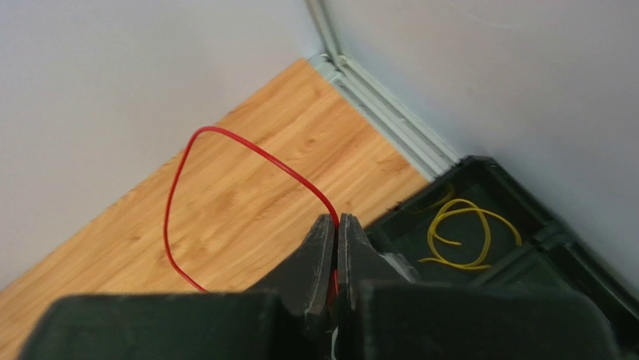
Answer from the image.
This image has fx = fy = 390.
Out of pixel 190,348 and pixel 406,225, closest to the camera is pixel 190,348.
Pixel 392,258 has a depth from the camera of 40.3 centimetres.
From the camera's viewpoint, the closer of pixel 314,304 and pixel 133,2 is pixel 314,304.
The depth of pixel 445,261 is 46.3 centimetres.
The straight-line distance between pixel 133,2 and pixel 445,261 is 48.5 centimetres.
The depth of pixel 197,87 is 59.4 centimetres.
